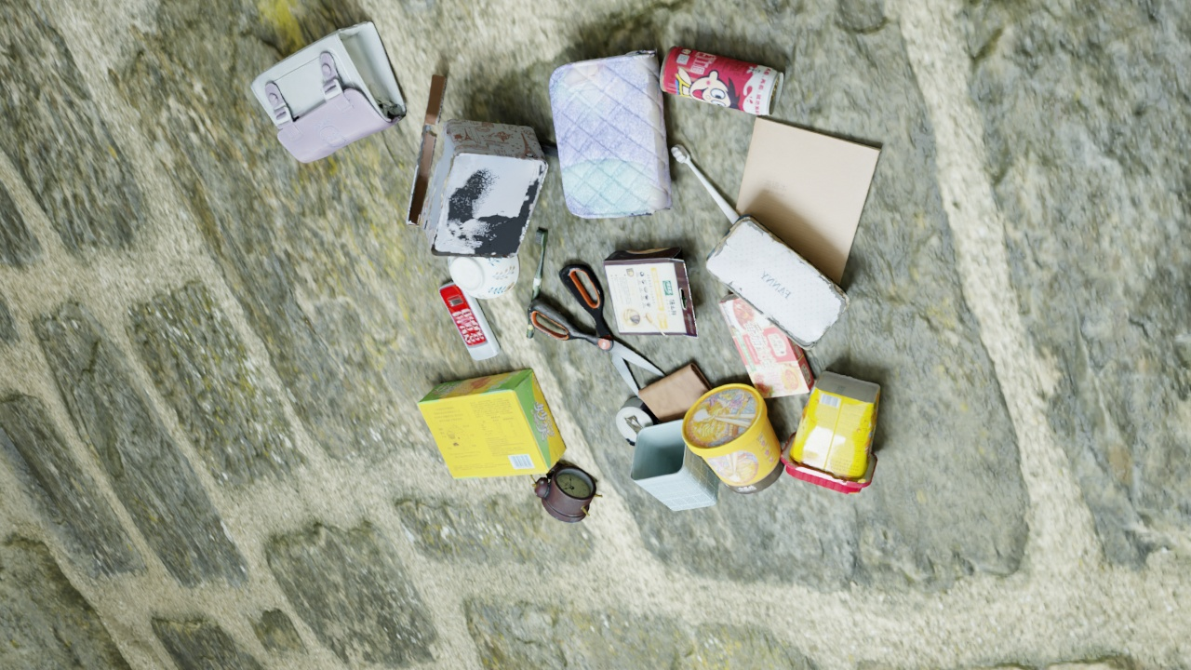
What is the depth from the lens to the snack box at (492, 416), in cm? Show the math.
Edges: (426, 423), (556, 423)
Actual size parallel to the image plane ≈ 21.4 cm
Size in pixels = 556 - 426 = 130 px
Focal length ≈ 850 px
Depth = focal length · actual size / size in pixels = 850 · 21.4 / 130 = 139.9 cm
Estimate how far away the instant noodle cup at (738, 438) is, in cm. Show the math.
Edges: (739, 383), (739, 493)
Actual size parallel to the image plane ≈ 15.0 cm
Size in pixels = 493 - 383 = 110 px
Depth = focal length · actual size / size in pixels = 850 · 15.0 / 110 = 115.9 cm
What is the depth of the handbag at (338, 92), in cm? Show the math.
Edges: (273, 123), (391, 65)
Actual size parallel to the image plane ≈ 19.0 cm
Size in pixels = √((391 - 273)² + (123 - 65)²) = 131 px
Depth = focal length · actual size / size in pixels = 850 · 19.0 / 131 = 123.3 cm
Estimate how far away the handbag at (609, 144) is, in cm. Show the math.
Edges: (601, 58), (620, 217)
Actual size parallel to the image plane ≈ 19.7 cm
Size in pixels = √((620 - 601)² + (217 - 58)²) = 160 px
Depth = focal length · actual size / size in pixels = 850 · 19.7 / 160 = 104.7 cm
